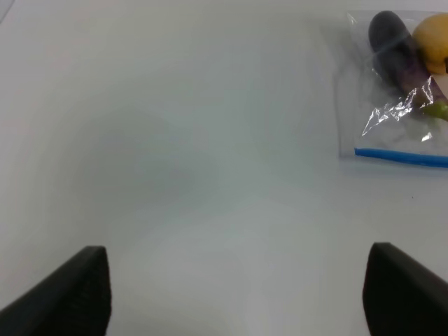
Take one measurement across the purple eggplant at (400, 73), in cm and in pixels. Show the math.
Real span: about 5.0 cm
Edge pixels: (388, 80), (423, 61)
Span in pixels = sqrt((423 - 388)^2 + (80 - 61)^2) = 40 px
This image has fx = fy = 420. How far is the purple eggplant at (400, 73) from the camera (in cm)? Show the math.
Distance from the camera = focal length * real span / span in pixels = 420 * 5.0 / 40 = 52.5 cm
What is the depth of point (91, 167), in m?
0.418
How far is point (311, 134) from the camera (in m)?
0.457
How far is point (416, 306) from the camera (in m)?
0.095
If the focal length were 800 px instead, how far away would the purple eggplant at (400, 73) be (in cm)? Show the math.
Distance from the camera = focal length * real span / span in pixels = 800 * 5.0 / 40 = 100.0 cm
